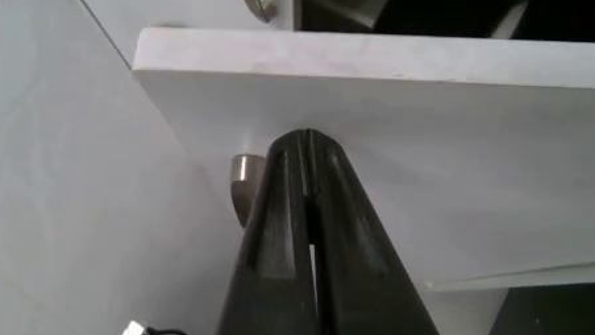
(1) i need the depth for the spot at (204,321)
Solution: 88.7 cm
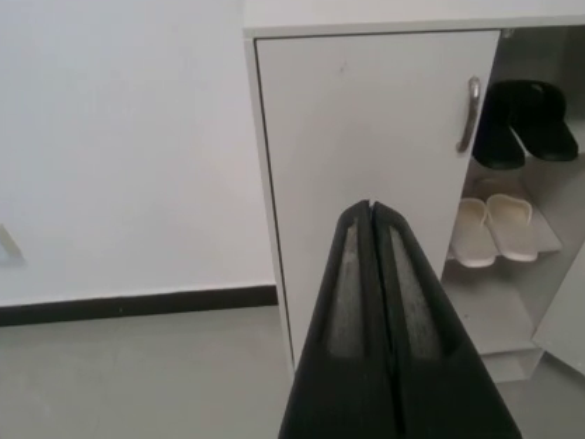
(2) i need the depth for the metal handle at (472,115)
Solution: 51.3 cm
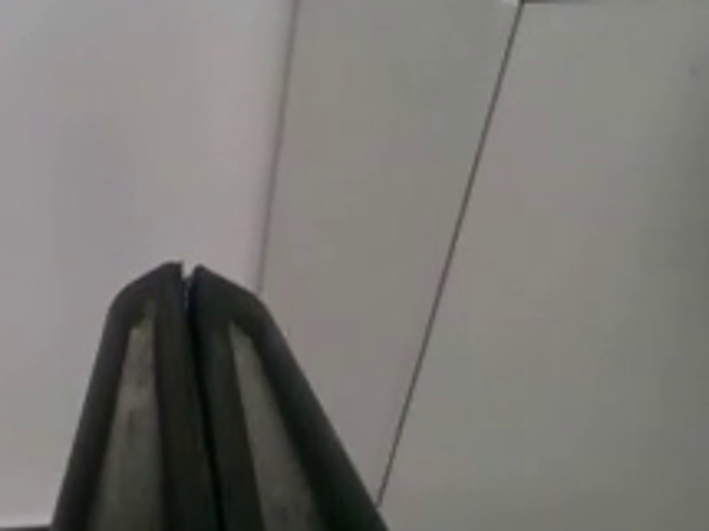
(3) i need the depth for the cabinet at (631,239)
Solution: 54.8 cm
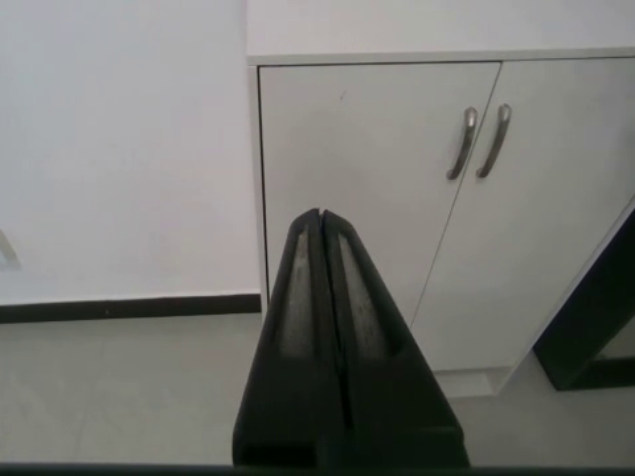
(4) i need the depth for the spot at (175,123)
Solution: 77.5 cm
